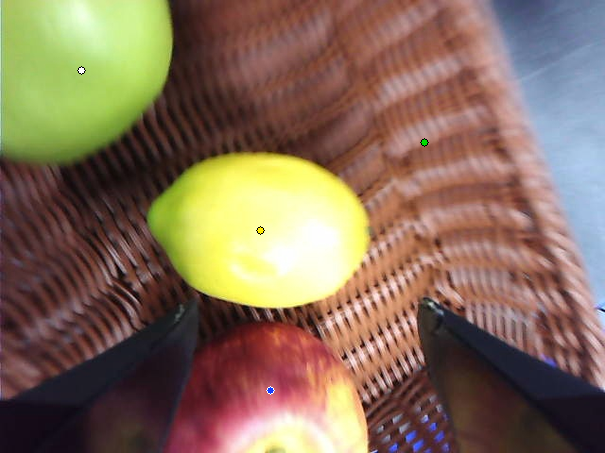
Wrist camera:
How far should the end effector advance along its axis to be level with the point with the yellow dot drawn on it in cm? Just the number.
1.7

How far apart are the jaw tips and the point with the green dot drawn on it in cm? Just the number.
10.1

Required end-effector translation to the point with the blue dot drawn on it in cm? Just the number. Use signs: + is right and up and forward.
-1.3, -2.7, -0.3

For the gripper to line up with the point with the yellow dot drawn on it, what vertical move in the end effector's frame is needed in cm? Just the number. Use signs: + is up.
2.1

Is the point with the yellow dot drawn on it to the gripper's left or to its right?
left

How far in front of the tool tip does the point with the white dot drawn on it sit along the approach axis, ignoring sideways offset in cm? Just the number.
1.2

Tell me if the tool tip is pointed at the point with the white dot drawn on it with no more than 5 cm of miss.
No

